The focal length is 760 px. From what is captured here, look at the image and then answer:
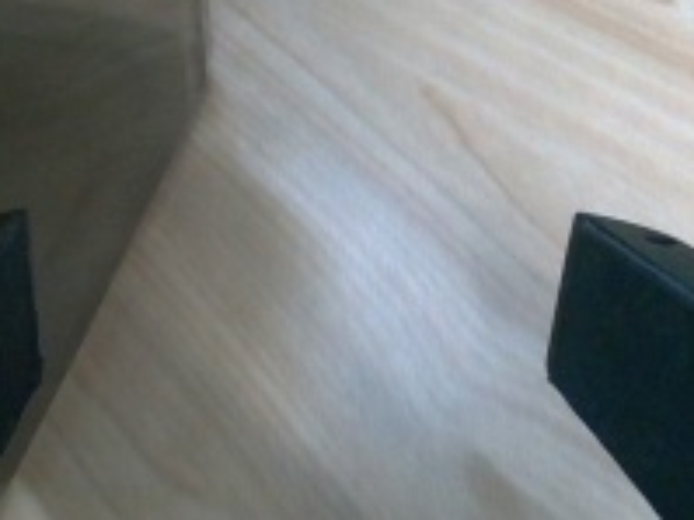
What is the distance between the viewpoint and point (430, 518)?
13.1 centimetres

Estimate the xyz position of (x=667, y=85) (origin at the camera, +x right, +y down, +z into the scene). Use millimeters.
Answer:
(68, -38, 176)

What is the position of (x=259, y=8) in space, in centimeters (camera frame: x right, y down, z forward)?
(-2.2, -6.3, 18.8)

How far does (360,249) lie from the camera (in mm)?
156

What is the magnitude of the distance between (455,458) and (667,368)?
5.6cm

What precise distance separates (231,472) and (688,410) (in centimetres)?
7.7

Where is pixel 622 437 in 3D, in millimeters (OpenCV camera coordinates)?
(31, 21, 95)

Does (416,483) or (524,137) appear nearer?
(416,483)

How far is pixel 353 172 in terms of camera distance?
165 millimetres

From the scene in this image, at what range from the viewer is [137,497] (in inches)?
5.16

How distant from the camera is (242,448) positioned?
13.6cm

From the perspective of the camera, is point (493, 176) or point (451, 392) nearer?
point (451, 392)

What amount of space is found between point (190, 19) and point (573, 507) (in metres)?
0.137

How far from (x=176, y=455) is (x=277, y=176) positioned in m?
0.063

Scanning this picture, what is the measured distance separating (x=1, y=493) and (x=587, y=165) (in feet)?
0.433

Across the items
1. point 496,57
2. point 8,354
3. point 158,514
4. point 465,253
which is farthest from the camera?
point 496,57

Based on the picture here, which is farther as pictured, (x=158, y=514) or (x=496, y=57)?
(x=496, y=57)

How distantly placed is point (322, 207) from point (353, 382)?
0.038 m

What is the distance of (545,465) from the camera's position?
136 millimetres

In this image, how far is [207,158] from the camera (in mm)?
166

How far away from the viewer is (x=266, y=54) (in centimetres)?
18.1

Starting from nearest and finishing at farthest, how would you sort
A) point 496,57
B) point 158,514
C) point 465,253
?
point 158,514
point 465,253
point 496,57

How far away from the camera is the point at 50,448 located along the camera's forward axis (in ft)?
0.441
